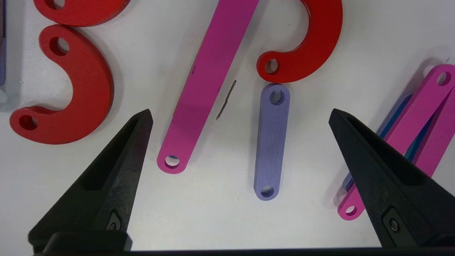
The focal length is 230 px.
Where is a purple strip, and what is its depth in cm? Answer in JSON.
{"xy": [271, 141], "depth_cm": 15.8}
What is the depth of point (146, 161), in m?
0.159
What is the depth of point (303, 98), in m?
0.157
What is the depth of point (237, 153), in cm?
16.5
